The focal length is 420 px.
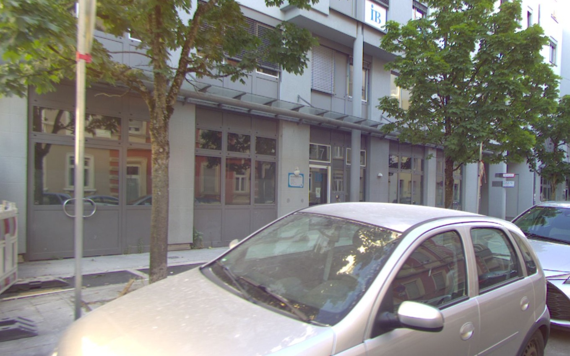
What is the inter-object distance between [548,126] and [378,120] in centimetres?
700

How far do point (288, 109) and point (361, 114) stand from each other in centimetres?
464

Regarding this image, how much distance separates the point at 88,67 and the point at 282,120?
9229mm

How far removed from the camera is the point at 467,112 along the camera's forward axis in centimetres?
836

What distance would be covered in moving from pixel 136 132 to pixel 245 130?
16.5 ft

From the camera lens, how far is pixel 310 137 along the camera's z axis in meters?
12.7

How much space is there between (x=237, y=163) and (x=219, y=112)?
129 inches

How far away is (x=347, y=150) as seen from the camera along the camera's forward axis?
14.0 metres

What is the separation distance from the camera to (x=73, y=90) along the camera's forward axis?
8.74m

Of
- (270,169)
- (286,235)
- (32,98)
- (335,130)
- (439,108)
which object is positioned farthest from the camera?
(335,130)

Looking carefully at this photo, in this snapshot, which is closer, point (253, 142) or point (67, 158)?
point (253, 142)

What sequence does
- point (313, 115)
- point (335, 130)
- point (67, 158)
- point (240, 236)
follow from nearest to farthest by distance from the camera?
point (240, 236), point (313, 115), point (335, 130), point (67, 158)

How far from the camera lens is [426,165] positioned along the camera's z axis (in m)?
17.1

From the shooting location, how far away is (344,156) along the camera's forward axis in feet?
45.9

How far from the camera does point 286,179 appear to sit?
39.7 feet

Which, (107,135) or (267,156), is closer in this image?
(107,135)

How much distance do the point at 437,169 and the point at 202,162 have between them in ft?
31.7

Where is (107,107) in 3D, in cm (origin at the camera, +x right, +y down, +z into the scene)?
(-379, -145, 919)

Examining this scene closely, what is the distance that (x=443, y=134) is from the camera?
1048cm

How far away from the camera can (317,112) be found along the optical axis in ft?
38.3

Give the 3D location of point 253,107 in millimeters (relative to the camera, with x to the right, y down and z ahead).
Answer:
(-759, -1619, 10143)

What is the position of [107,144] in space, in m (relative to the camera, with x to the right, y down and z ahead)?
(-3.78, -0.67, 9.13)
